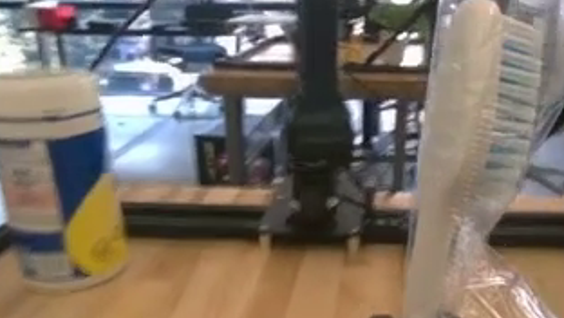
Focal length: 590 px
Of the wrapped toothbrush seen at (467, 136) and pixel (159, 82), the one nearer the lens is the wrapped toothbrush seen at (467, 136).
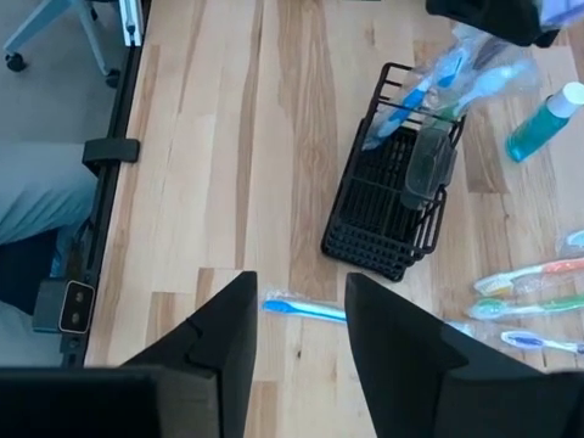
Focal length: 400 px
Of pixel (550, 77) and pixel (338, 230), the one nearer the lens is pixel (338, 230).
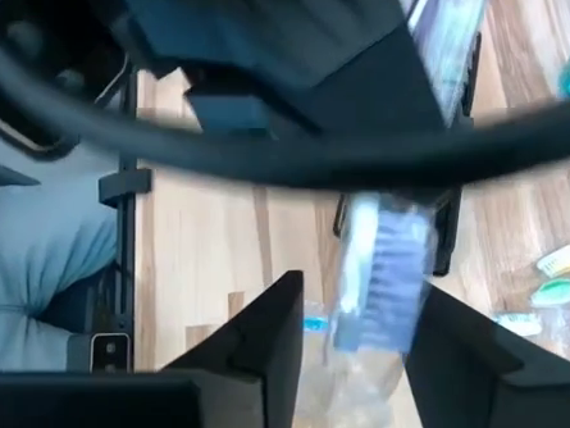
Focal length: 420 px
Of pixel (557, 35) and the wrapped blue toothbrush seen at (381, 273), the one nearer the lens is the wrapped blue toothbrush seen at (381, 273).
